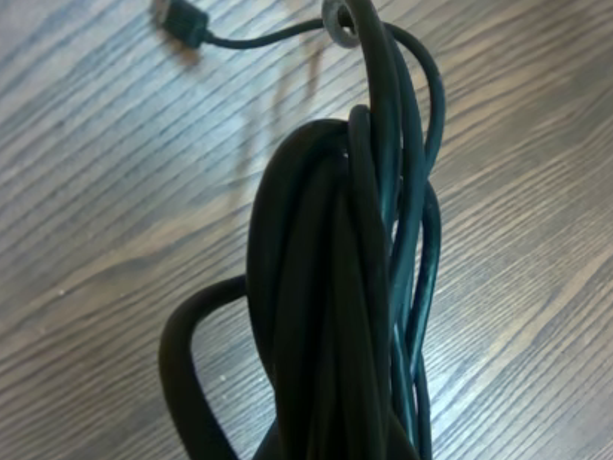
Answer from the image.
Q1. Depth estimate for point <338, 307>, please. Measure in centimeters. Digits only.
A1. 7.6

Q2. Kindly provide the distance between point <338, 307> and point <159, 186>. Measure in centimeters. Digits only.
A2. 18.2

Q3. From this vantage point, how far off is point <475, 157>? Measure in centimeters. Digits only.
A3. 27.1

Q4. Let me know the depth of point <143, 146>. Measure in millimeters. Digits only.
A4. 236

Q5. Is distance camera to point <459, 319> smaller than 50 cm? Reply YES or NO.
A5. YES.

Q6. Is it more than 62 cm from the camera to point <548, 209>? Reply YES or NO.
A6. NO.

